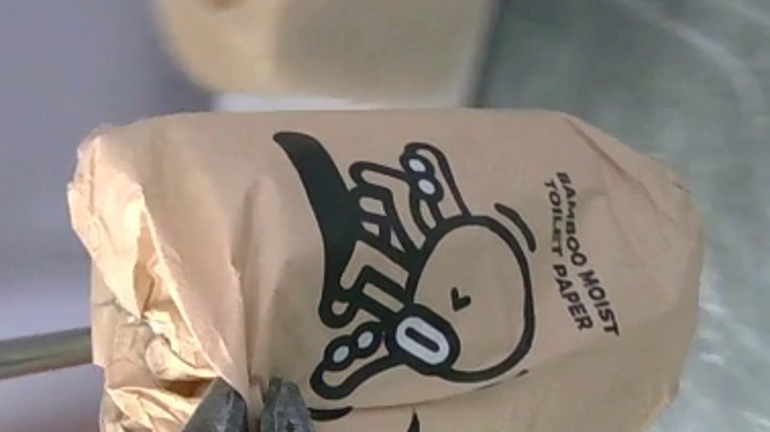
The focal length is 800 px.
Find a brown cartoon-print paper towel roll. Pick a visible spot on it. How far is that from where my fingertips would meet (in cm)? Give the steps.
Where the fingertips would meet: at (303, 395), depth ~ 14.9 cm
Brown cartoon-print paper towel roll: at (469, 280), depth ~ 16.2 cm
Forward = object depth - fingertip depth = 16.2 - 14.9 = 1.3 cm
Right of the fingertips ~ 3.4 cm
Down from the fingertips ~ -2.2 cm
Distance = sqrt(forward**2 + right**2 + down**2) = sqrt(1.3**2 + 3.4**2 + (-2.2)**2) = 4.3 cm
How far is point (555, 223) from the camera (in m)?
0.173
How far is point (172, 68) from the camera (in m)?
0.554
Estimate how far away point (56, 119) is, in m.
0.522
